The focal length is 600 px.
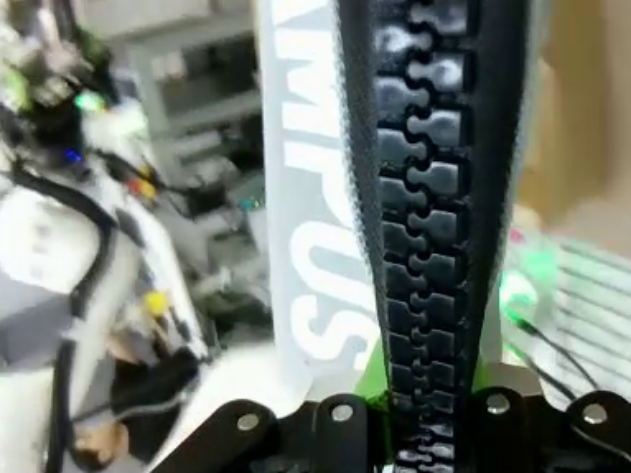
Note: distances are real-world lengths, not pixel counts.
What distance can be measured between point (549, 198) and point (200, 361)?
2.30m

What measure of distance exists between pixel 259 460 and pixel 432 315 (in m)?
0.04

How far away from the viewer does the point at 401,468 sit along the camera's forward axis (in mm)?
114

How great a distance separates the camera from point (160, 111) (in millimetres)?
2095

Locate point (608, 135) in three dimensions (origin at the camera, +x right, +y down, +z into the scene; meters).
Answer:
(0.201, -0.068, 0.375)

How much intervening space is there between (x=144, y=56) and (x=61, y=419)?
1724 millimetres

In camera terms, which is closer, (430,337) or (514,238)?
(430,337)

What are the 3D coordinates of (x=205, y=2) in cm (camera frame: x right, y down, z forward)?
(-62.5, -125.1, 305.8)

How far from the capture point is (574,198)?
1.210 feet

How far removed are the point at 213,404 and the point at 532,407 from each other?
0.54 m

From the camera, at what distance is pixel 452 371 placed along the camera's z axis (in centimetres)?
10.3

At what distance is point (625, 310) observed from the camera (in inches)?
23.77

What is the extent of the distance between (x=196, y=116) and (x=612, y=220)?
1999 mm

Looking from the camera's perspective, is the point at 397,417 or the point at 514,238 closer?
the point at 397,417

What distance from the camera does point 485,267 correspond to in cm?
9.3

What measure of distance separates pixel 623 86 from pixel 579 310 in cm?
37.5

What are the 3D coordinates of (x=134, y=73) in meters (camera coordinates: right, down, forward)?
(-0.673, -0.579, 2.073)

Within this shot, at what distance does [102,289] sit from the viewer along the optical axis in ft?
2.30

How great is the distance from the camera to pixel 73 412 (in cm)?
64.5

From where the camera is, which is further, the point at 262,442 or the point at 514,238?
the point at 514,238

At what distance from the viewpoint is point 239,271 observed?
250.2 centimetres
